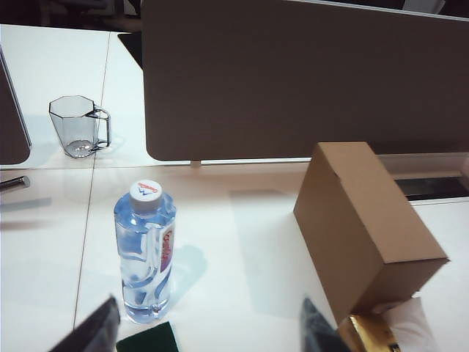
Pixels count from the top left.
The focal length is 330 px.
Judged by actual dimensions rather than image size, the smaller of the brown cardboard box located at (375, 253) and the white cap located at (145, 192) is the white cap.
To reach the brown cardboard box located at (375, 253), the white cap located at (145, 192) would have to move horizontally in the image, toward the right.
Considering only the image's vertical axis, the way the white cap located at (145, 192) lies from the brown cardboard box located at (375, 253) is up.
